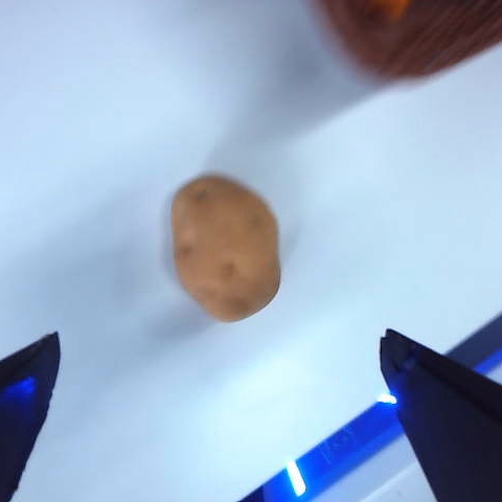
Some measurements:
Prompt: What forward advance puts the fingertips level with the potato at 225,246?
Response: Approximately 12.9 centimetres.

